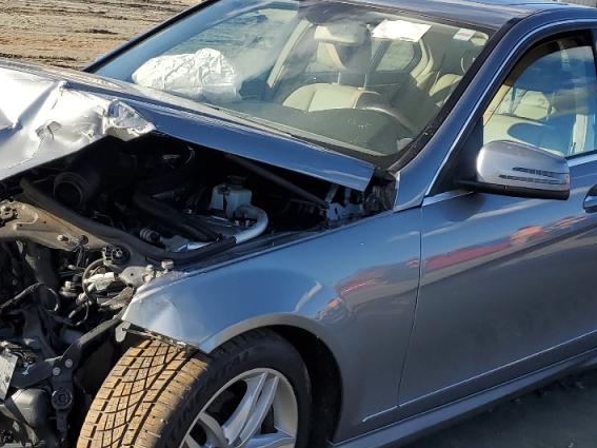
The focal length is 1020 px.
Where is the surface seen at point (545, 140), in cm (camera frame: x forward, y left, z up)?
(424, -98, 34)

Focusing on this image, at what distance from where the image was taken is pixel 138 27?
2276 cm

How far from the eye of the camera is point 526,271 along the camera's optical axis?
3996mm

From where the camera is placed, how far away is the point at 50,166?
3.37 m

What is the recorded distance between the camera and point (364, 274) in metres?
3.31

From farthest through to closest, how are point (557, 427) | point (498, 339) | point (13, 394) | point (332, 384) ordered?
1. point (557, 427)
2. point (498, 339)
3. point (332, 384)
4. point (13, 394)

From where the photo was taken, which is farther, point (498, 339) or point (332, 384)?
point (498, 339)

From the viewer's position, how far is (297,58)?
433 cm

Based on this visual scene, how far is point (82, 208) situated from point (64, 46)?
552 inches

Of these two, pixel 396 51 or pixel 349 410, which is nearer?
pixel 349 410

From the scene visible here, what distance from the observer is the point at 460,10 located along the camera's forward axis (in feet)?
14.4

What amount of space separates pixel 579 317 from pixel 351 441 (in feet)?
4.68

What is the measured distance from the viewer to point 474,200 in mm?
3751

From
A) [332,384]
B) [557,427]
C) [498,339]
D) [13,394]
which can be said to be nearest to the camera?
[13,394]

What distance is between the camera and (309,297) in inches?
123

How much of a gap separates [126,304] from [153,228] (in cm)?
50

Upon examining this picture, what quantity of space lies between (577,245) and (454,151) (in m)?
0.84

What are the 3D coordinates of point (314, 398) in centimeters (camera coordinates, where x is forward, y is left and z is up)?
(340, -5, -57)

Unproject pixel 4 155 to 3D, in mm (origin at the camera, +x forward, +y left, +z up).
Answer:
(3081, 909, 212)

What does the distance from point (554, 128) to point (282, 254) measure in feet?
5.45

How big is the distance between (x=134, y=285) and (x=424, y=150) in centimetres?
128

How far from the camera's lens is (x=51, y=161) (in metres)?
3.08
